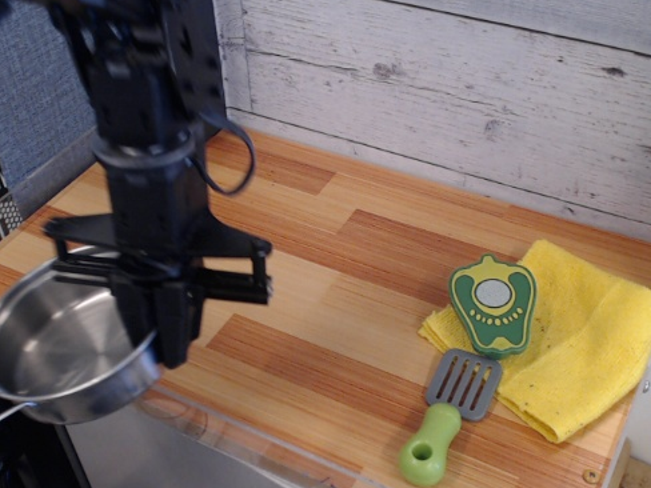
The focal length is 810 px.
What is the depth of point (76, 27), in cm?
30.2
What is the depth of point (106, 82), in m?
0.307
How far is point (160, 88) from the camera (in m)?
0.305
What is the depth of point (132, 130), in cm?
31.6
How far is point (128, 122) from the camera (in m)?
0.314
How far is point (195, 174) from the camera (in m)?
0.358
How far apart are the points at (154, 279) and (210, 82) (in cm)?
9.2
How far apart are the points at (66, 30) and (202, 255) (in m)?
0.103
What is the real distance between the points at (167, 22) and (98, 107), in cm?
4.9
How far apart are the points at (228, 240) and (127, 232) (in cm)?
4.3
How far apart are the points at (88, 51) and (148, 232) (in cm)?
7.6
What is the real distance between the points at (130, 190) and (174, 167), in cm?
2.4
